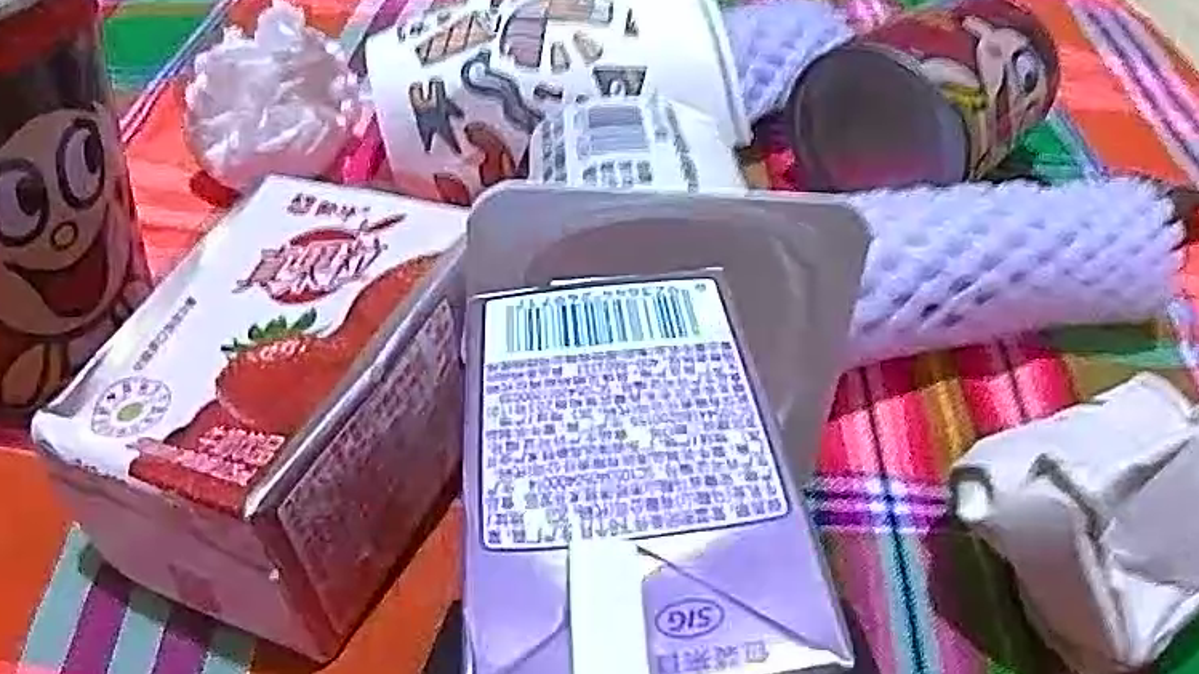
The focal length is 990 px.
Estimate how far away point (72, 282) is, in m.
0.16
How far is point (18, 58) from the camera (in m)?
0.13
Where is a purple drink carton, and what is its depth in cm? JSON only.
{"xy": [653, 625], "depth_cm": 8.9}
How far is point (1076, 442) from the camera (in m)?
0.15
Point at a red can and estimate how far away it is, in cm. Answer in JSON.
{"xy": [938, 90], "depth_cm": 22.2}
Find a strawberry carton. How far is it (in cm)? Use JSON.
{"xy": [263, 437], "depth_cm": 13.0}
